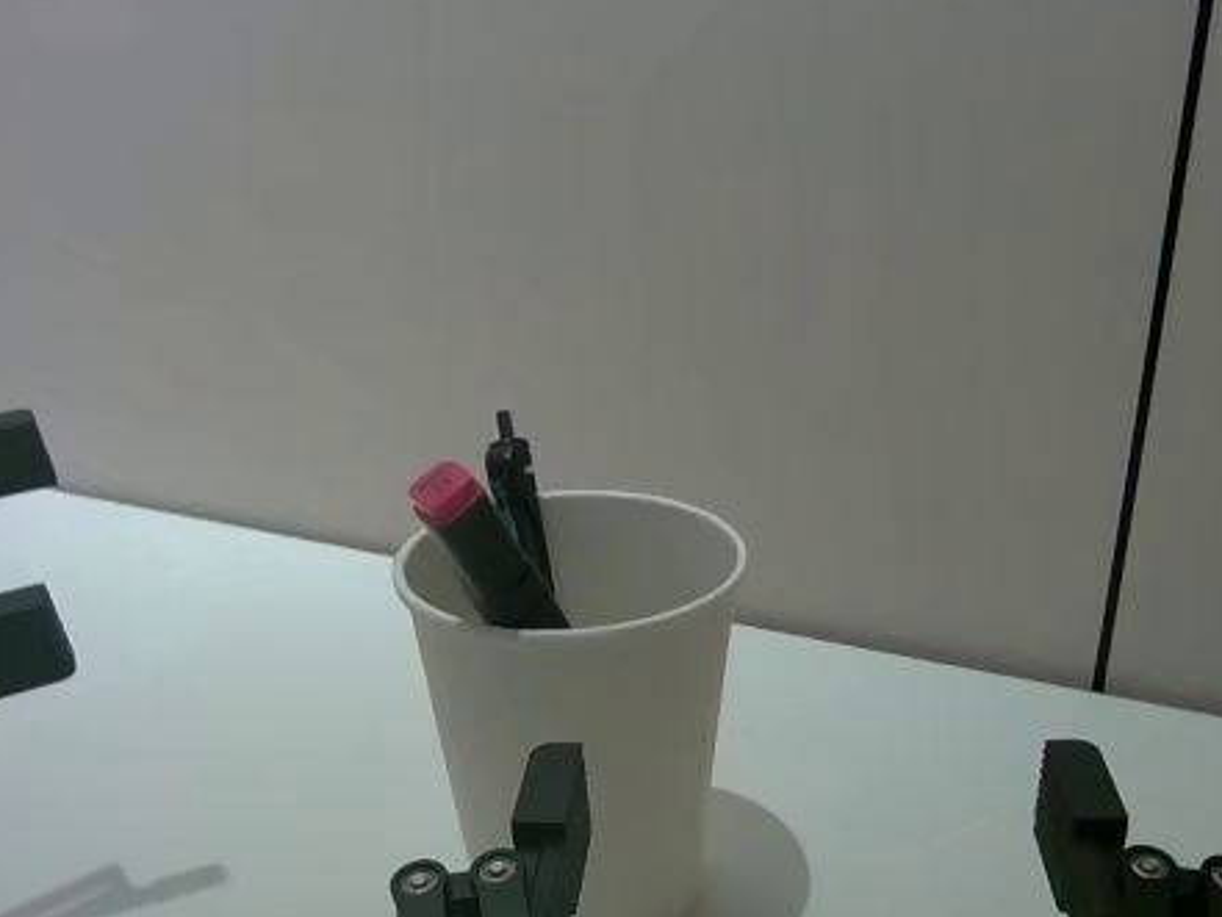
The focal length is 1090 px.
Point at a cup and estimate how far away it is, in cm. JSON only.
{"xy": [624, 682], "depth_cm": 25.1}
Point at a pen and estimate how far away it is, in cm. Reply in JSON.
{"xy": [497, 572], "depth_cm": 24.0}
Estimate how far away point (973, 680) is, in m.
0.445
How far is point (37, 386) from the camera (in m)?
0.590
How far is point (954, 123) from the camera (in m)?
0.379
